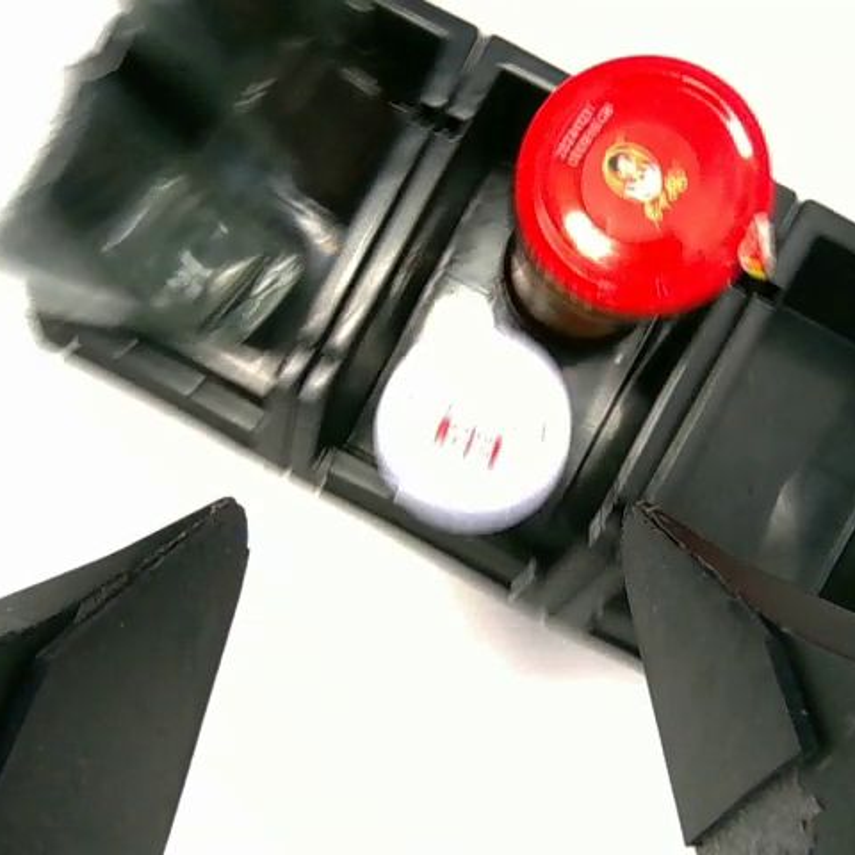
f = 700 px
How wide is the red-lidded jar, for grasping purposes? The breadth of the red-lidded jar is about 6.4 cm.
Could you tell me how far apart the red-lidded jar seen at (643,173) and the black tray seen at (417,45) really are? The distance from the red-lidded jar seen at (643,173) to the black tray seen at (417,45) is 11.0 cm.
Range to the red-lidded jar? The distance from the camera to the red-lidded jar is 17.3 cm.
